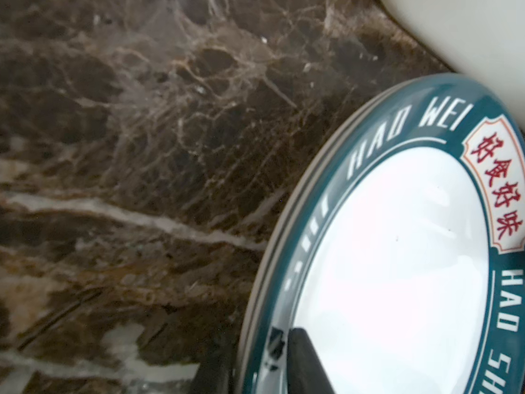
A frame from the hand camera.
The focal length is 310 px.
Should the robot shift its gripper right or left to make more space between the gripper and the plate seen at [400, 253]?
left
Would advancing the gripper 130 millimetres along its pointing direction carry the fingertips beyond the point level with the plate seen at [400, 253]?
Yes.
